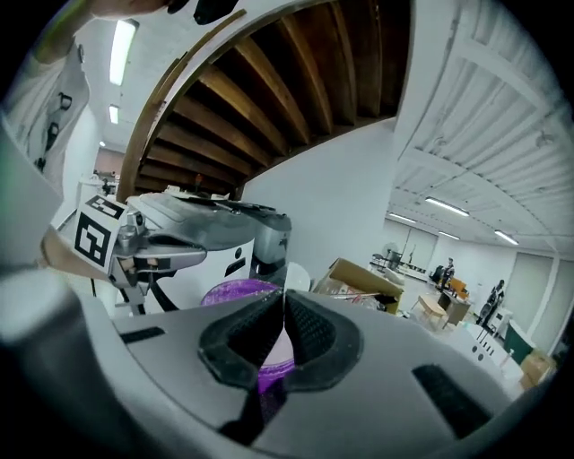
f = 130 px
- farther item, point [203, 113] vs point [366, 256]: point [366, 256]
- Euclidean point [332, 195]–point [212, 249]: 1.32 m
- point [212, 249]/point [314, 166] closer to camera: point [212, 249]
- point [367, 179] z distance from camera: 1.29 m
